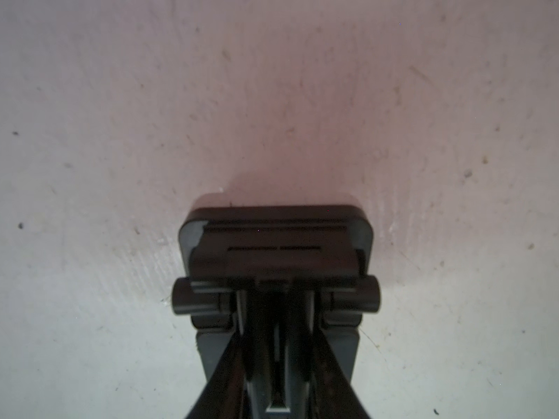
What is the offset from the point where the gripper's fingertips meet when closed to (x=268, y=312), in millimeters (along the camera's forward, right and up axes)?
(-19, -4, 20)

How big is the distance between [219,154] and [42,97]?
58mm

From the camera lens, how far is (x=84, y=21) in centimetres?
6.7

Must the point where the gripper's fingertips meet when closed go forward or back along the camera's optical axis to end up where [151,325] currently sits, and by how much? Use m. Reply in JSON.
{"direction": "forward", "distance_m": 0.022}

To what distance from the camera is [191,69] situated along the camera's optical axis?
72 millimetres

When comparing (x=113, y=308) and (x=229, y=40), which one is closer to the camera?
(x=229, y=40)

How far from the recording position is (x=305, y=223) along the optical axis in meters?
0.083

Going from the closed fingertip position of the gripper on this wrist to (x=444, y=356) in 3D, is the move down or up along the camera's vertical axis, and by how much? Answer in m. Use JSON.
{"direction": "down", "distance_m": 0.023}

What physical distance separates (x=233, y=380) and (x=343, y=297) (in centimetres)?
4.4

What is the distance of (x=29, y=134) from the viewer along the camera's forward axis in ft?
0.263

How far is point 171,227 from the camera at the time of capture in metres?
0.095

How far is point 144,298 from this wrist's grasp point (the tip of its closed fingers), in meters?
0.067

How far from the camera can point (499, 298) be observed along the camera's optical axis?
0.109 metres

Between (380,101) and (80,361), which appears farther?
(80,361)

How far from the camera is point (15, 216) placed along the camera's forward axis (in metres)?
0.093

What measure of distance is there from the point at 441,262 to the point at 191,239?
0.341ft

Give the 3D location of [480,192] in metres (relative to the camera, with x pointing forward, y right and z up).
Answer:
(0.088, 0.075, 0.006)

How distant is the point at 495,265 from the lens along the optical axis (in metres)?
0.101

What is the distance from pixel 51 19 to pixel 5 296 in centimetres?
11.8

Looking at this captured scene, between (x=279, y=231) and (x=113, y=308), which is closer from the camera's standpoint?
(x=279, y=231)

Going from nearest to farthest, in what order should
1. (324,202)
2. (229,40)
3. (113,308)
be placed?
1. (229,40)
2. (324,202)
3. (113,308)

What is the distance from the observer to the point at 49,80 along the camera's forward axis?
0.241 ft

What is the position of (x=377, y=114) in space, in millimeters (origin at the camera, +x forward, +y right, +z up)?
(77, 32, 29)

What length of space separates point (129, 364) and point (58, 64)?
5.33 inches

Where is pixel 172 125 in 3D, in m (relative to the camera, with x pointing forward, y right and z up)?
(0.079, -0.036, 0.026)

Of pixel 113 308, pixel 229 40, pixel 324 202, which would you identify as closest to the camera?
pixel 229 40

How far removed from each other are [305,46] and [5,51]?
3.55 inches
